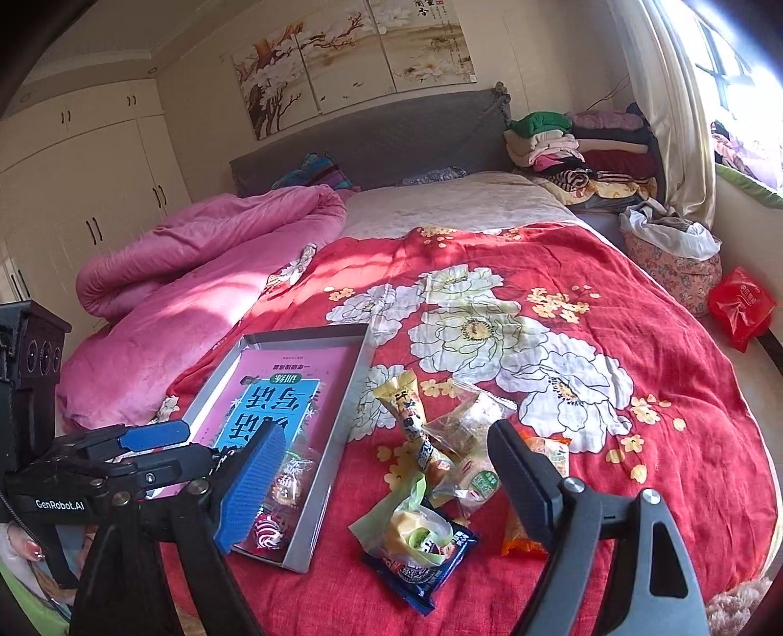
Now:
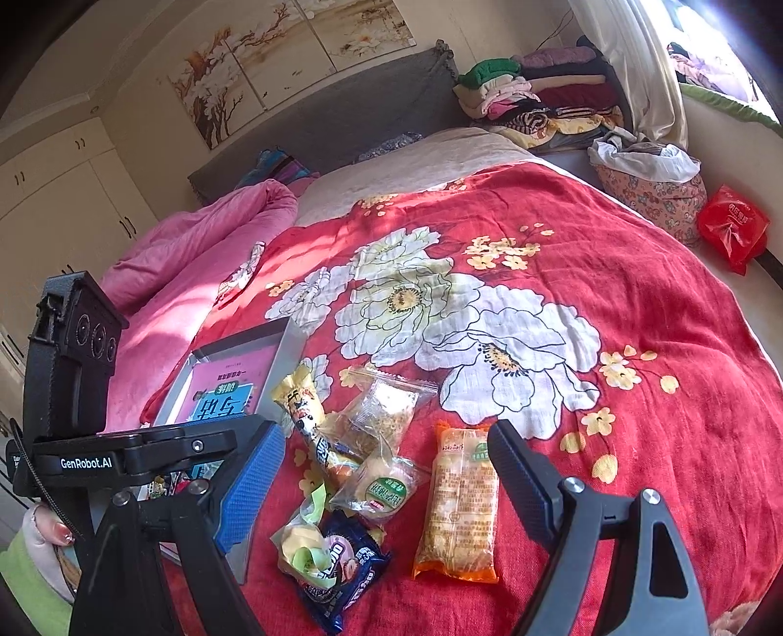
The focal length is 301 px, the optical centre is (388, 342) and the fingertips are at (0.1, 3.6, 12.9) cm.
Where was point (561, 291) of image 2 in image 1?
[608, 346]
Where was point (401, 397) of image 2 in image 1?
[497, 409]
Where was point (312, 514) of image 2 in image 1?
[414, 501]
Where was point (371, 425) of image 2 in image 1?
[475, 428]
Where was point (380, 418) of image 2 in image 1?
[482, 423]
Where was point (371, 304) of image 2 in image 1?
[445, 328]
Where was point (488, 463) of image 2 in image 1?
[563, 463]
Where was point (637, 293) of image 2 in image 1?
[662, 356]
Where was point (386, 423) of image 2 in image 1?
[486, 428]
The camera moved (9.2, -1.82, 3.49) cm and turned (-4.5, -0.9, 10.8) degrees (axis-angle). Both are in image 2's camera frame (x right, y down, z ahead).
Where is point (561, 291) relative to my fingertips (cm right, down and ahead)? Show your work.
Match in image 1: (608, 346)
Lens distortion: too large to triangulate
Depth by eye ~ 22.7 cm
Right of the camera ~ 14.9 cm
Down from the camera ~ -4.4 cm
From the fingertips = (right, down, depth) - fingertips = (14.9, -4.4, 22.7) - (0.1, 3.6, 12.9) = (14.8, -8.0, 9.8) cm
Is that point where the fingertips would close? no
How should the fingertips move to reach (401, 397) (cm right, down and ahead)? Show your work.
Match in image 1: (497, 409)
Lens distortion: too large to triangulate
Depth by eye ~ 19.9 cm
Right of the camera = (x - centre x) * depth / focal length = (401 - 388) * 19.9 / 301 = 0.9 cm
Down from the camera = (y - centre y) * depth / focal length = (397 - 342) * 19.9 / 301 = 3.6 cm
From the fingertips = (right, down, depth) - fingertips = (0.9, 3.6, 19.9) - (0.1, 3.6, 12.9) = (0.8, 0.0, 7.0) cm
Is that point where the fingertips would close? no
